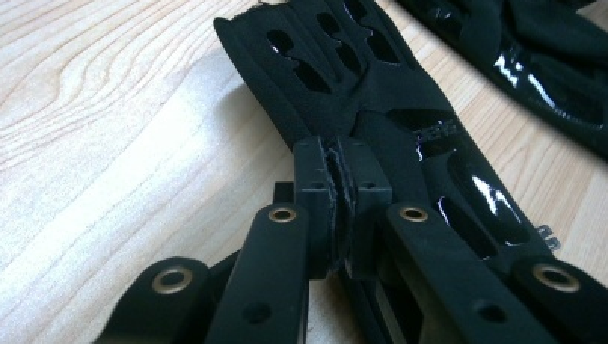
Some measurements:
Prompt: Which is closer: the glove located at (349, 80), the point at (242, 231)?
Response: Pretty sure it's the point at (242, 231).

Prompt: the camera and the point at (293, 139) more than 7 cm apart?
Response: yes

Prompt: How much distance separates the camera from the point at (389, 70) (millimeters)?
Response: The depth is 151 mm.

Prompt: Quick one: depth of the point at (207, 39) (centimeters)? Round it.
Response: Roughly 15 cm from the viewpoint.

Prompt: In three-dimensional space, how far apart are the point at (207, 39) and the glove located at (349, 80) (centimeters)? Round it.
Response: Somewhere around 7 cm.

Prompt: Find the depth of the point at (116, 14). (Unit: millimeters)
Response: Close to 140 mm.

